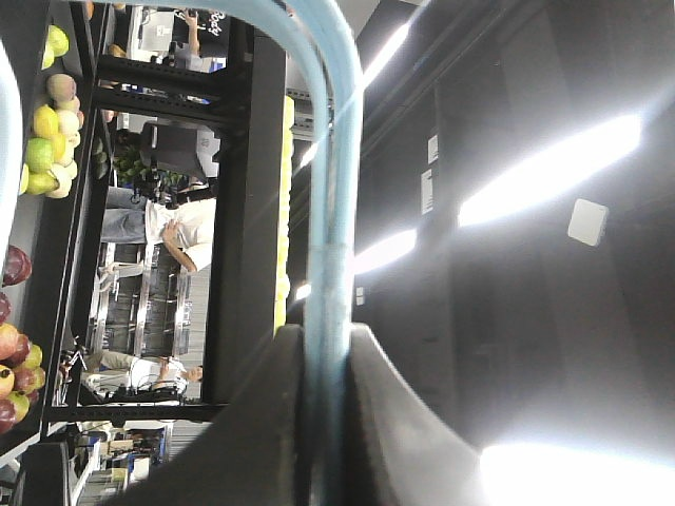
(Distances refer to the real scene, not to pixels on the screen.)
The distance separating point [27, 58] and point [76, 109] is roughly 49.2 centimetres.
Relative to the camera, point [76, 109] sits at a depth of 151.7 centimetres.
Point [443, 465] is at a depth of 6.9 centimetres.
